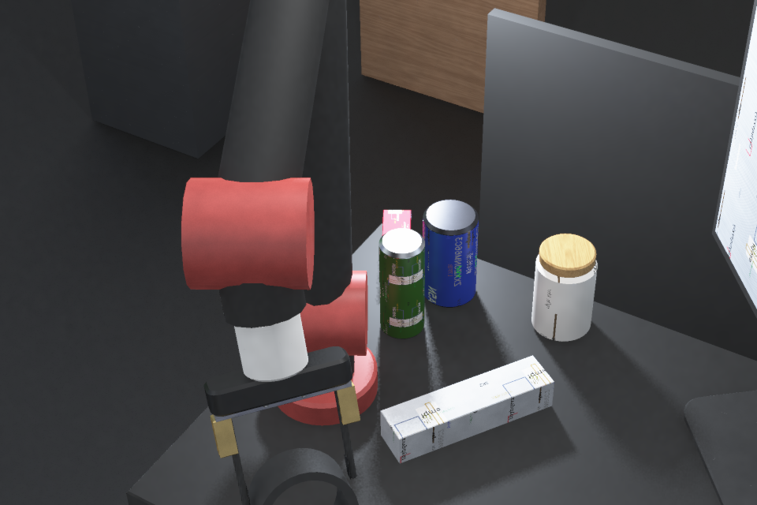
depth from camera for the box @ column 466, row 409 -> 150 centimetres
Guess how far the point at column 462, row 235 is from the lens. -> 161 centimetres
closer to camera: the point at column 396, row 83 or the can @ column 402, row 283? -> the can @ column 402, row 283
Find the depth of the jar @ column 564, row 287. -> 157 centimetres
